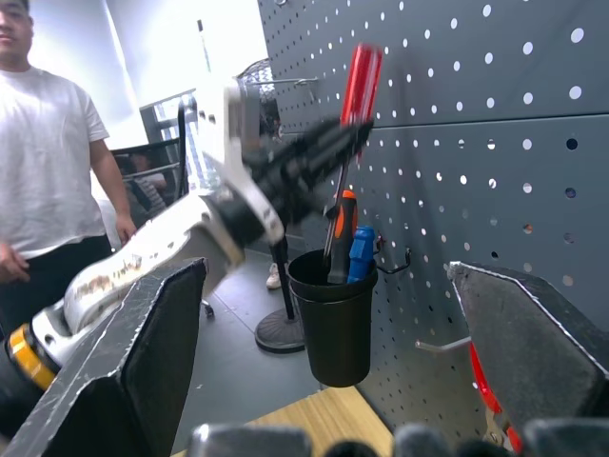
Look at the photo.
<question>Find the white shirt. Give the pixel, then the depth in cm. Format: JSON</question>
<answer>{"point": [48, 162], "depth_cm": 111.6}</answer>
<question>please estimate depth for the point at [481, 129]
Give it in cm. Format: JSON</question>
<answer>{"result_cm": 23.8}</answer>
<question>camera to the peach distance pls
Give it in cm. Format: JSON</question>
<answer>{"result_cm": null}</answer>
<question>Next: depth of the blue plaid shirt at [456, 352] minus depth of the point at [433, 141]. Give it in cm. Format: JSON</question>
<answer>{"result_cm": null}</answer>
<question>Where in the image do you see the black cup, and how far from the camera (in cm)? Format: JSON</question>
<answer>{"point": [333, 319], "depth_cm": 33.2}</answer>
